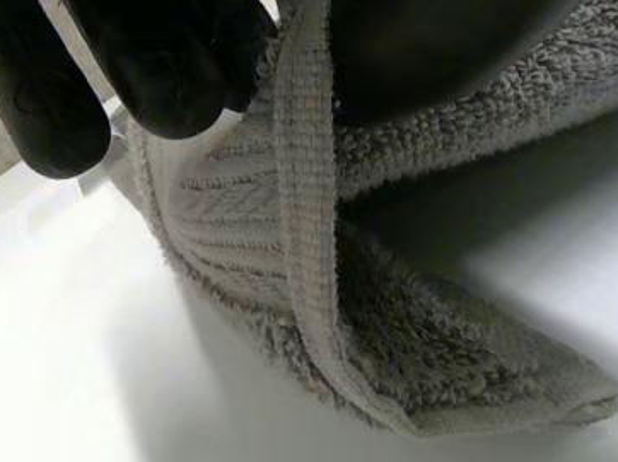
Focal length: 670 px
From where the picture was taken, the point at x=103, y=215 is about 351 mm away.
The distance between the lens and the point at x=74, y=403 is 218 mm.
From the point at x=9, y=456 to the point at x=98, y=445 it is 43 mm.
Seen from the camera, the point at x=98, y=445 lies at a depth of 193 mm.
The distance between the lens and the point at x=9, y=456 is 214 mm.
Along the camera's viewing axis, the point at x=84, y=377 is 228 mm out.
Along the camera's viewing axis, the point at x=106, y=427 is 199 mm out.
